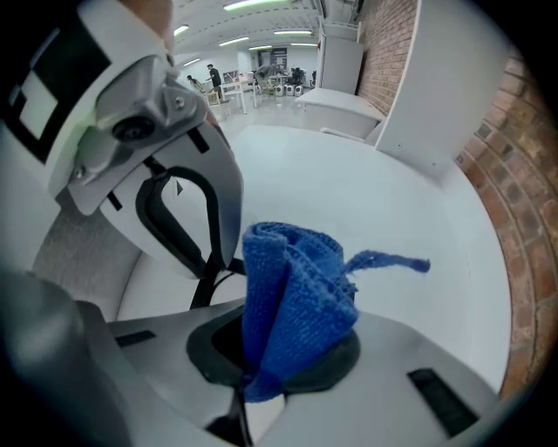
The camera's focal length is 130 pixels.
Relative to the camera, is the surface at (361, 174) farther off than the surface at (181, 237)?
a: Yes
b: No
=> a
How much farther from the viewer is the surface at (261, 143) than the surface at (383, 220)?
a: 154 millimeters
b: 102 millimeters
=> b
Who's farther from the camera here, the surface at (302, 219) or the surface at (293, 150)?
a: the surface at (293, 150)
b: the surface at (302, 219)
=> a
In this picture, how far from the camera is the surface at (280, 146)?
a: 257 millimeters
b: 439 millimeters
=> a
Give me the direct distance from the surface at (293, 150) to the surface at (361, 174).
a: 207 millimeters
b: 442 millimeters
c: 142 millimeters
d: 303 millimeters
=> c
